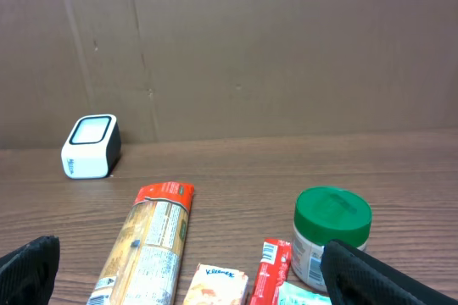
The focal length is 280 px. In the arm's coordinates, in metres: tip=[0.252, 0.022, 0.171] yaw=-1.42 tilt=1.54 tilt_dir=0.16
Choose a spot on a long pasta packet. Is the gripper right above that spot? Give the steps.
Long pasta packet: pixel (152, 246)
Going straight down, the gripper lands: below the picture
Error right in the picture ≈ -0.060 m
Error up in the picture ≈ 0.154 m
Picture right, in the arm's axes = (cos(yaw), sin(yaw)) = (cos(-1.42), sin(-1.42)) = (0.150, -0.989)
Picture up, in the arm's axes = (-sin(yaw), cos(yaw)) = (0.989, 0.150)
Move = error right × picture right + error up × picture up = -0.060 × (0.150, -0.989) + 0.154 × (0.989, 0.150) = (0.143, 0.082) m
Target = tip + move = (0.252, 0.022) + (0.143, 0.082) = (0.395, 0.104) m
Distance to move = √(0.143² + 0.082²) = 0.165 m
Lined up (within 0.02 m)? 0.165 ≥ 0.02, so no
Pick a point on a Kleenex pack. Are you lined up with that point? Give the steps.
Kleenex pack: pixel (215, 286)
Going straight down, the gripper lands: below the picture
Error right in the picture ≈ 0.006 m
Error up in the picture ≈ 0.103 m
Picture right, in the arm's axes = (cos(yaw), sin(yaw)) = (cos(-1.42), sin(-1.42)) = (0.150, -0.989)
Picture up, in the arm's axes = (-sin(yaw), cos(yaw)) = (0.989, 0.150)
Move = error right × picture right + error up × picture up = 0.006 × (0.150, -0.989) + 0.103 × (0.989, 0.150) = (0.103, 0.010) m
Target = tip + move = (0.252, 0.022) + (0.103, 0.010) = (0.355, 0.032) m
Distance to move = √(0.103² + 0.010²) = 0.103 m
Lined up (within 0.02 m)? 0.103 ≥ 0.02, so no
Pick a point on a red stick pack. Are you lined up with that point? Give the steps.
Red stick pack: pixel (270, 271)
Going straight down, the gripper lands: below the picture
Error right in the picture ≈ 0.065 m
Error up in the picture ≈ 0.132 m
Picture right, in the arm's axes = (cos(yaw), sin(yaw)) = (cos(-1.42), sin(-1.42)) = (0.150, -0.989)
Picture up, in the arm's axes = (-sin(yaw), cos(yaw)) = (0.989, 0.150)
Move = error right × picture right + error up × picture up = 0.065 × (0.150, -0.989) + 0.132 × (0.989, 0.150) = (0.140, -0.044) m
Target = tip + move = (0.252, 0.022) + (0.140, -0.044) = (0.392, -0.022) m
Distance to move = √(0.140² + (-0.044)²) = 0.147 m
Lined up (within 0.02 m)? 0.147 ≥ 0.02, so no
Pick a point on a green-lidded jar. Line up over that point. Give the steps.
Green-lidded jar: pixel (332, 229)
Going straight down, the gripper lands: below the picture
Error right in the picture ≈ 0.111 m
Error up in the picture ≈ 0.113 m
Picture right, in the arm's axes = (cos(yaw), sin(yaw)) = (cos(-1.42), sin(-1.42)) = (0.150, -0.989)
Picture up, in the arm's axes = (-sin(yaw), cos(yaw)) = (0.989, 0.150)
Move = error right × picture right + error up × picture up = 0.111 × (0.150, -0.989) + 0.113 × (0.989, 0.150) = (0.128, -0.093) m
Target = tip + move = (0.252, 0.022) + (0.128, -0.093) = (0.380, -0.071) m
Distance to move = √(0.128² + (-0.093)²) = 0.158 m
Already lined up (within 0.02 m)? 0.158 ≥ 0.02, so no
